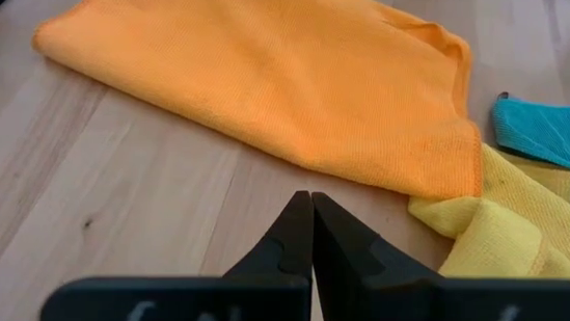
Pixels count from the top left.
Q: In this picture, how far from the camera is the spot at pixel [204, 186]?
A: Around 202 mm.
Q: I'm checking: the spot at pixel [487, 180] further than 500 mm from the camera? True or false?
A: False.
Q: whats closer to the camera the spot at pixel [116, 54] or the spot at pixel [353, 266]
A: The spot at pixel [353, 266].
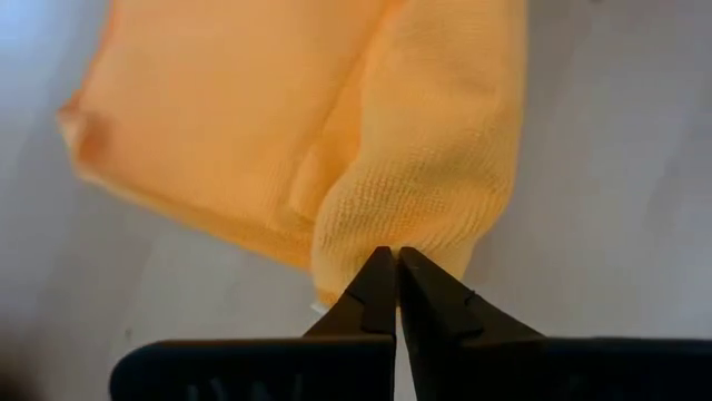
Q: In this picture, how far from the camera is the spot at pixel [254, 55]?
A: Around 166 mm.
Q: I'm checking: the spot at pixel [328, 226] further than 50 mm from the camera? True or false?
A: True.
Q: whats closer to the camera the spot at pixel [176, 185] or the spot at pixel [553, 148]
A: The spot at pixel [553, 148].
